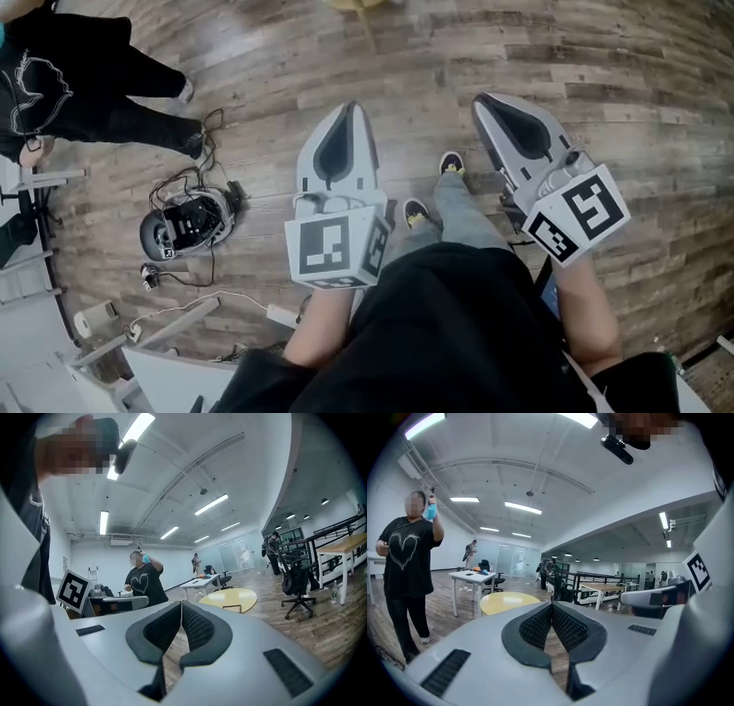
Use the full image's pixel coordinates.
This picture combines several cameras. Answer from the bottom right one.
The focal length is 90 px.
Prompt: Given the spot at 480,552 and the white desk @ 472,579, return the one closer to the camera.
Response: The white desk @ 472,579.

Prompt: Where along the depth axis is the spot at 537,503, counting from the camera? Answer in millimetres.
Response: About 3351 millimetres.

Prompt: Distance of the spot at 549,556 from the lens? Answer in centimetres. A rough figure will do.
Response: About 648 centimetres.

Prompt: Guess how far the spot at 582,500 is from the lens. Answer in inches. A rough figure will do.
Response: About 101 inches.

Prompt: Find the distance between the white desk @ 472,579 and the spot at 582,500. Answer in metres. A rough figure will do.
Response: About 3.58 metres.

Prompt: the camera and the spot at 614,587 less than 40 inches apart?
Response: No.

